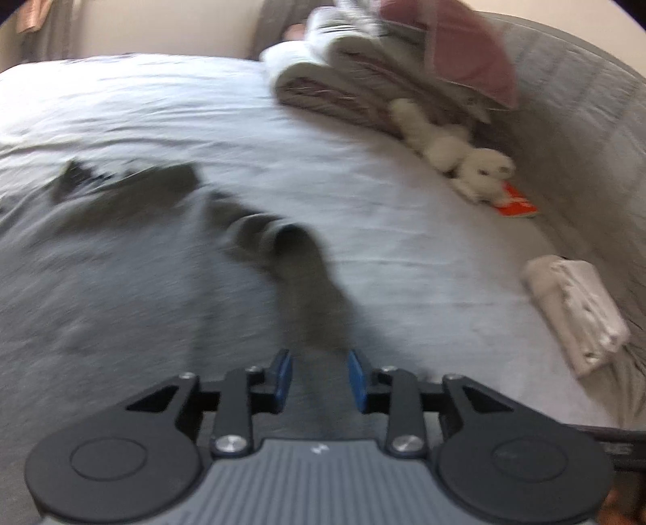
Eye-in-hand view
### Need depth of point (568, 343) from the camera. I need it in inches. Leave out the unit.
12.1

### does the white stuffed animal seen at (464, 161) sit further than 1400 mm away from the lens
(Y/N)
N.

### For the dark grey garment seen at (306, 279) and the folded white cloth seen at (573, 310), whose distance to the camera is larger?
folded white cloth

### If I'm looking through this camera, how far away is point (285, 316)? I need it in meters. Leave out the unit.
0.212

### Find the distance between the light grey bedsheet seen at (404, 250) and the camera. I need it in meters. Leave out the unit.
0.335

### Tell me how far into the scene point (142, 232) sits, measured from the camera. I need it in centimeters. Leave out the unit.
22.3

